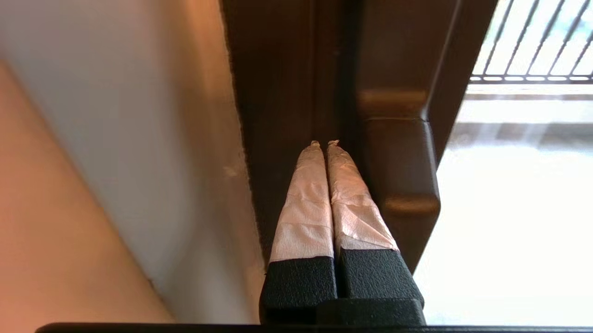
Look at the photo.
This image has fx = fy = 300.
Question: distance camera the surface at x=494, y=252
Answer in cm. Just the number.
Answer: 126.1

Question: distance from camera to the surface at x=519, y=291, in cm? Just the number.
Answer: 114.3

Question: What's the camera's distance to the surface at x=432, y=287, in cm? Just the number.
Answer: 117.9

